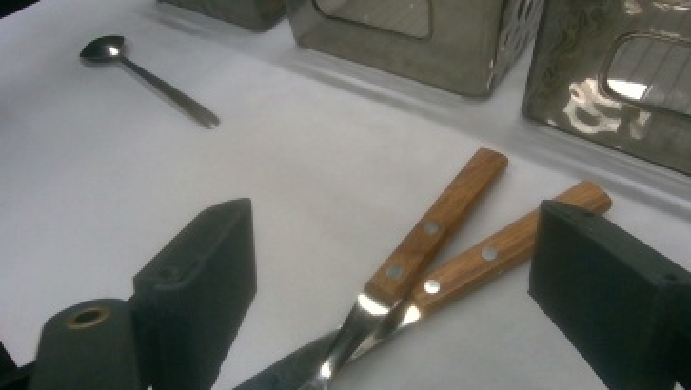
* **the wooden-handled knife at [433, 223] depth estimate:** 171 millimetres
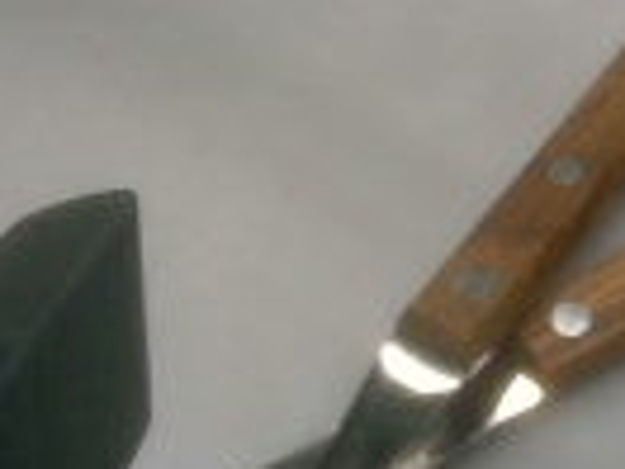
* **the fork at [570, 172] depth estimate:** 162 millimetres
